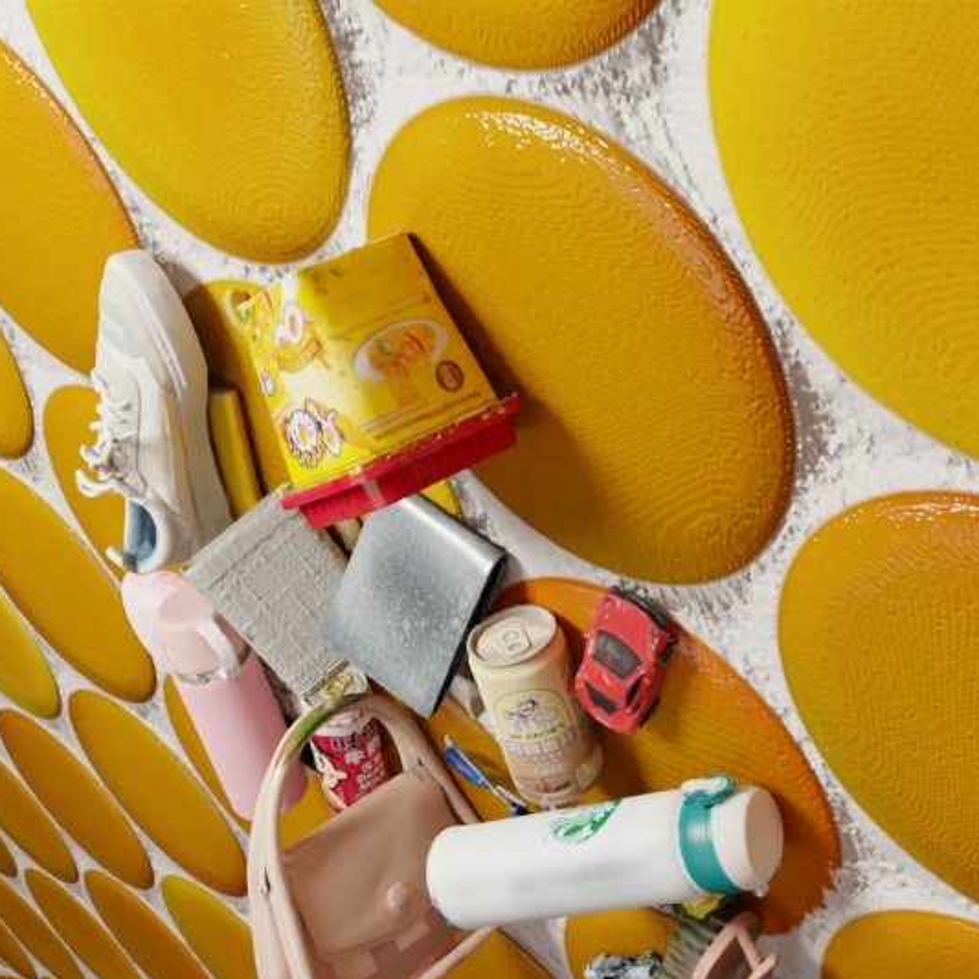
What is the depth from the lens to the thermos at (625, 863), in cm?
100.0
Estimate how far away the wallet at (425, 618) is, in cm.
102.3
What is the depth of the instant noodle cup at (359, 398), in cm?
87.8
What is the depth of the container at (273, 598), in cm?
110.3
